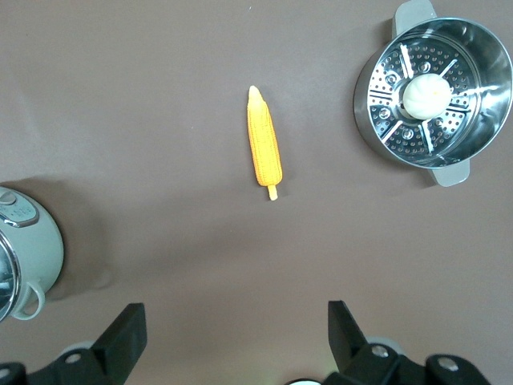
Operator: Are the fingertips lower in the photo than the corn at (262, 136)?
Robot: Yes
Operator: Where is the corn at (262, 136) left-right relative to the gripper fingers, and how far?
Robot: Right 2.2 cm
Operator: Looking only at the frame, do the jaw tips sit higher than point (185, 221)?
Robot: No
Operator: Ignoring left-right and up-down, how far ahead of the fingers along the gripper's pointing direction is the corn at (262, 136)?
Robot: 40.3 cm
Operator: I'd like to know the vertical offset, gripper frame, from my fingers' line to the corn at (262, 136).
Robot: Up 11.5 cm
